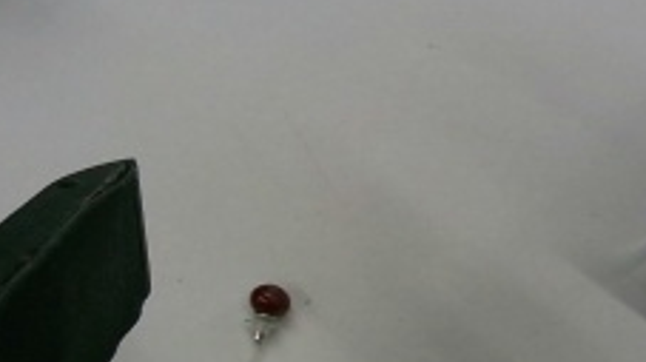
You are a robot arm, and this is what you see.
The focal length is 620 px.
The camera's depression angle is 56 deg.
